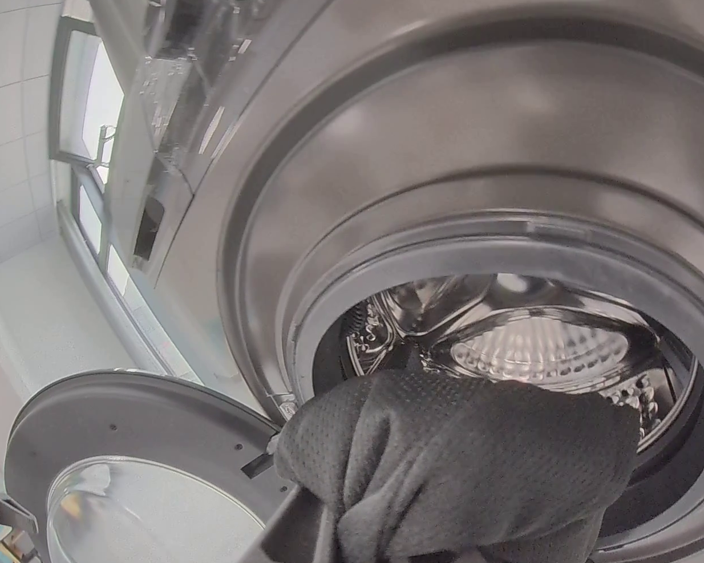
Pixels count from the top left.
What's the camera's distance to pixel (119, 376)? In m, please. Format: JSON Answer: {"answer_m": 0.242}
closer one? pixel (530, 153) / pixel (386, 222)
Format: JSON Answer: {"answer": "pixel (530, 153)"}
Looking at this photo, is pixel (296, 240) or pixel (197, 481) farther from where the picture was taken? Format: JSON Answer: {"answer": "pixel (197, 481)"}
How far does pixel (432, 112) lie from the point of view of this shot? In m, please. Format: JSON Answer: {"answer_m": 0.100}
Distance, pixel (432, 112) to pixel (599, 93)? In m, please. Format: JSON Answer: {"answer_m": 0.058}
Give an estimate of the distance between pixel (197, 481) and pixel (296, 240). In m, please. Format: JSON Answer: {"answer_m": 0.267}
What's the range from the camera to pixel (599, 93)? In m, please. Format: JSON Answer: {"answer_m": 0.067}
